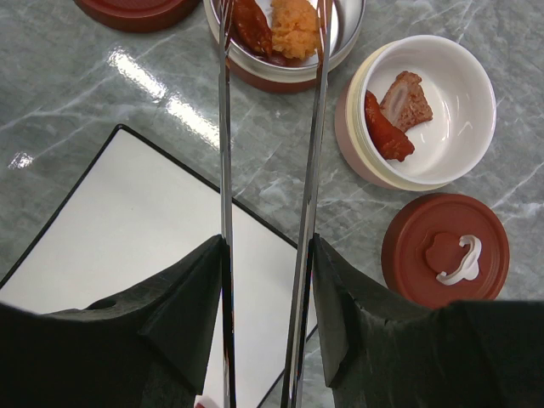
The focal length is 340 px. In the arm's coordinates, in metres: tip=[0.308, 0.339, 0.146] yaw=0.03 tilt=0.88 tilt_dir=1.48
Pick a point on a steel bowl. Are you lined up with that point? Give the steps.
Steel bowl: at (261, 74)
Going straight down, the gripper lands at: (253, 224)
Offset right in the picture ≈ 0.004 m
Offset up in the picture ≈ 0.109 m
Picture right, in the arm's axes = (cos(yaw), sin(yaw)) = (cos(0.03), sin(0.03)) = (1.000, 0.030)
Picture up, in the arm's axes = (-sin(yaw), cos(yaw)) = (-0.030, 1.000)
Move = offset right * picture right + offset up * picture up = 0.004 * (1.000, 0.030) + 0.109 * (-0.030, 1.000) = (0.001, 0.109) m
Target = tip + move = (0.308, 0.339) + (0.001, 0.109) = (0.309, 0.448) m
Distance to move = sqrt(0.001^2 + 0.109^2) = 0.109 m
Lined up (within 0.02 m)? 0.109 >= 0.02, so no
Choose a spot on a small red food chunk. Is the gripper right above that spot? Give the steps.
Small red food chunk: at (389, 139)
Going straight down, the gripper lands at: (253, 224)
Offset right in the picture ≈ 0.098 m
Offset up in the picture ≈ 0.063 m
Picture right, in the arm's axes = (cos(yaw), sin(yaw)) = (cos(0.03), sin(0.03)) = (1.000, 0.030)
Picture up, in the arm's axes = (-sin(yaw), cos(yaw)) = (-0.030, 1.000)
Move = offset right * picture right + offset up * picture up = 0.098 * (1.000, 0.030) + 0.063 * (-0.030, 1.000) = (0.096, 0.066) m
Target = tip + move = (0.308, 0.339) + (0.096, 0.066) = (0.404, 0.405) m
Distance to move = sqrt(0.096^2 + 0.066^2) = 0.116 m
Lined up (within 0.02 m)? 0.116 >= 0.02, so no
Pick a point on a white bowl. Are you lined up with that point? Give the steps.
White bowl: at (452, 142)
Going straight down, the gripper lands at: (253, 224)
Offset right in the picture ≈ 0.168 m
Offset up in the picture ≈ 0.068 m
Picture right, in the arm's axes = (cos(yaw), sin(yaw)) = (cos(0.03), sin(0.03)) = (1.000, 0.030)
Picture up, in the arm's axes = (-sin(yaw), cos(yaw)) = (-0.030, 1.000)
Move = offset right * picture right + offset up * picture up = 0.168 * (1.000, 0.030) + 0.068 * (-0.030, 1.000) = (0.166, 0.073) m
Target = tip + move = (0.308, 0.339) + (0.166, 0.073) = (0.474, 0.412) m
Distance to move = sqrt(0.166^2 + 0.073^2) = 0.181 m
Lined up (within 0.02 m)? 0.181 >= 0.02, so no
